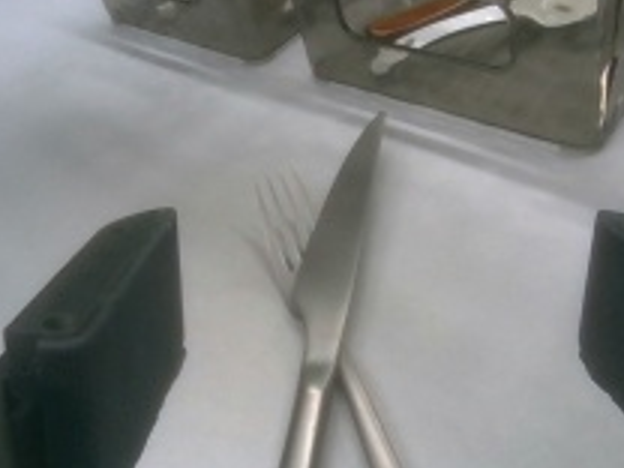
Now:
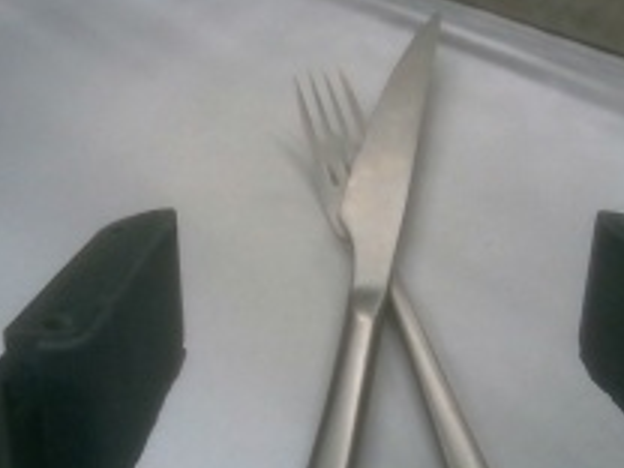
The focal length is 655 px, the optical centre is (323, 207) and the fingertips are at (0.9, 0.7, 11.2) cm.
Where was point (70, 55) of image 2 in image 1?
[54, 162]
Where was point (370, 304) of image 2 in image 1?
[320, 377]
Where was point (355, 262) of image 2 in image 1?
[308, 338]
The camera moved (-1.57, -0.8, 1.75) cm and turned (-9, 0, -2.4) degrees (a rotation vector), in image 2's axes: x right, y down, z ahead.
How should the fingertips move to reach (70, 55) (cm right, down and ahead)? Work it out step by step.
In image 1: (54, 162)
Lens distortion: small
Without the rotation = (54, 162) rotated by (9, 0, 2.4) degrees = (52, 45)
Disparity in x = 52 - 70 = -18 px
Pixels from centre = 52 - 323 = -271 px
Depth = (focal length * move right - pixels from centre * move ahead) / disparity = (655 * (-1.57) - (-271) * 1.75) / (-18) = (-1028.35 - (-474.25)) / (-18) = -554.1 / (-18) = 30.8 cm
Right of the camera = (x - centre x) * depth / focal length = (70 - 323) * 30.8 / 655 = -11.9 cm
Down from the camera = (y - centre y) * depth / focal length = (55 - 207) * 30.8 / 655 = -7.1 cm
Offset = (right, down, depth) - fingertips = (-11.9, -7.1, 30.8) - (0.9, 0.7, 11.2) = (-12.8, -7.8, 19.6) cm
Between the fingers? no
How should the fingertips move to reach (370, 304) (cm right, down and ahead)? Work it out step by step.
In image 1: (320, 377)
Lens distortion: small
Without the rotation = (320, 377) rotated by (9, 0, 2.4) degrees = (315, 270)
Disparity in x = 315 - 370 = -55 px
Pixels from centre = 315 - 323 = -8 px
Depth = (focal length * move right - pixels from centre * move ahead) / disparity = (655 * (-1.57) - (-8) * 1.75) / (-55) = (-1028.35 - (-14)) / (-55) = -1014.35 / (-55) = 18.4 cm
Right of the camera = (x - centre x) * depth / focal length = (370 - 323) * 18.4 / 655 = 1.3 cm
Down from the camera = (y - centre y) * depth / focal length = (304 - 207) * 18.4 / 655 = 2.7 cm
Offset = (right, down, depth) - fingertips = (1.3, 2.7, 18.4) - (0.9, 0.7, 11.2) = (0.4, 2.0, 7.2) cm
Between the fingers? no
